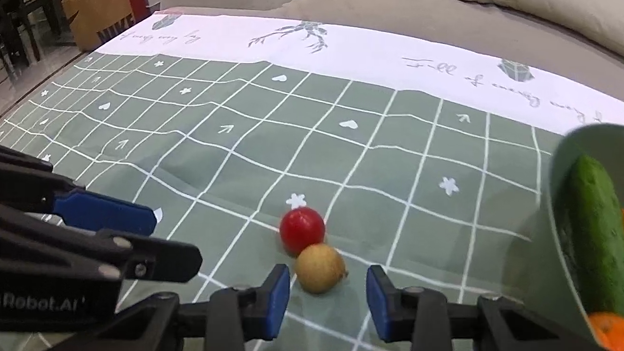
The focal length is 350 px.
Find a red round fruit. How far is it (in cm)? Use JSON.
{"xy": [301, 227], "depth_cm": 19.7}
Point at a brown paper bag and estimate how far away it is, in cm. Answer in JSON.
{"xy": [99, 12], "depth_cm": 136.7}
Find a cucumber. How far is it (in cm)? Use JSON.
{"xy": [608, 283], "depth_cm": 13.7}
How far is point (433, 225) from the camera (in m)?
0.222
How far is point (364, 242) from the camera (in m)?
0.216
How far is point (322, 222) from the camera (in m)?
0.205
